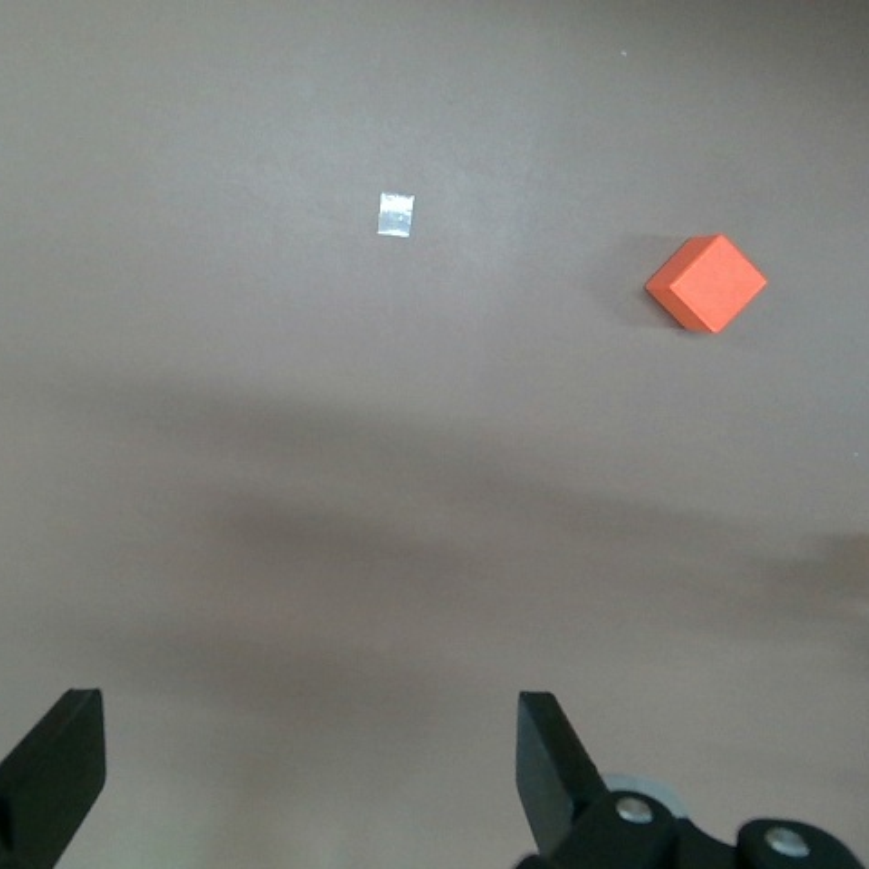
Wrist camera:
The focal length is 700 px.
Query: Give me the in-plane correction for aiming the gripper at the orange-red cube at (706, 281). (Unit: mm) Reply in plain English.
Result: You'd go 254 millimeters right and 146 millimeters up.
Query: Would moving the gripper 200 millimeters in its pointing direction leave it still before the orange-red cube at (706, 281)?
Result: yes
